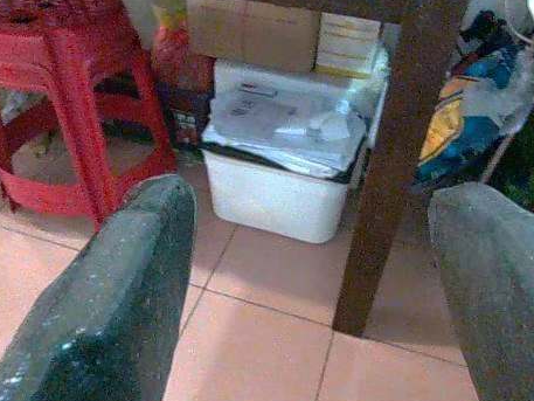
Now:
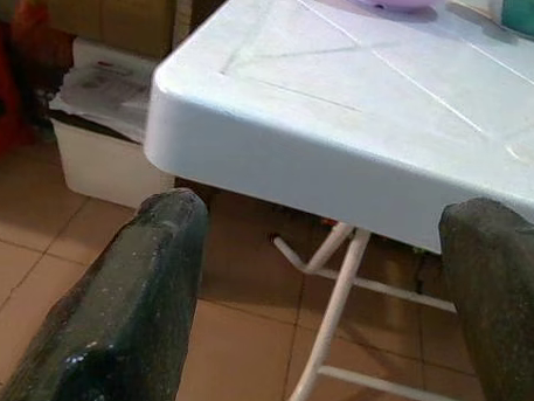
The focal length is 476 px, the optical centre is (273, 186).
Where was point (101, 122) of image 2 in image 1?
[255, 152]
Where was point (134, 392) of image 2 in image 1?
on the gripper
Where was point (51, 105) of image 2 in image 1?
[205, 137]
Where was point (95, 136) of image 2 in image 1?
[248, 166]
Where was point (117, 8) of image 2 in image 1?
[260, 26]
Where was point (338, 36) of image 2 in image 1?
out of view
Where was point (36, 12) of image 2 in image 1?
[176, 37]
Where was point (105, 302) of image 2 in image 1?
on the gripper
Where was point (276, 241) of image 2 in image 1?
hidden
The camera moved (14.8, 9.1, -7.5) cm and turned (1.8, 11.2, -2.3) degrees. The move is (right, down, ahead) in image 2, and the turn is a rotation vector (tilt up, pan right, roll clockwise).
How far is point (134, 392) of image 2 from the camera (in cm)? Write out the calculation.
In image 1: it moves with the camera, so can't triangulate
Depth ~ 6.1 cm
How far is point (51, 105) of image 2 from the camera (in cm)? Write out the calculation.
In image 1: (205, 137)
Lens distortion: small
Corrected for the turn = (205, 137) rotated by (-1.8, -11.2, 2.3) degrees = (108, 145)
Shift in x = 108 - 51 = 57 px
Pixels from centre = 108 - 273 = -165 px
Depth = (focal length * move right - pixels from centre * move ahead) / shift = (476 * 14.8 - (-165) * (-7.5)) / 57 = (7044.8 - 1237.5) / 57 = 5807.3 / 57 = 101.9 cm
